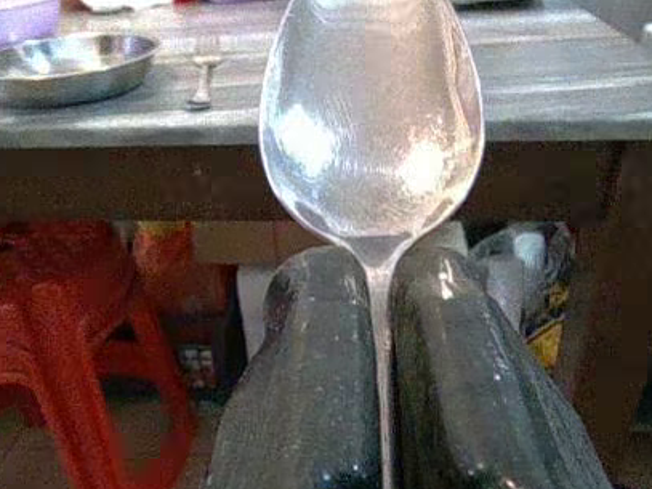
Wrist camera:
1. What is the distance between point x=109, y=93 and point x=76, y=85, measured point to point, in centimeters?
About 3.0 cm.
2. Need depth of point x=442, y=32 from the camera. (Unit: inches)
About 4.8 in.
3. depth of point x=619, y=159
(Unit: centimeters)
About 48.5 cm.
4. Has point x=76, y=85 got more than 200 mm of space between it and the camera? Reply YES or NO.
YES.
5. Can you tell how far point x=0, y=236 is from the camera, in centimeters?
About 88.0 cm.
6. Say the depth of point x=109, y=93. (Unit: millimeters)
About 517 mm.
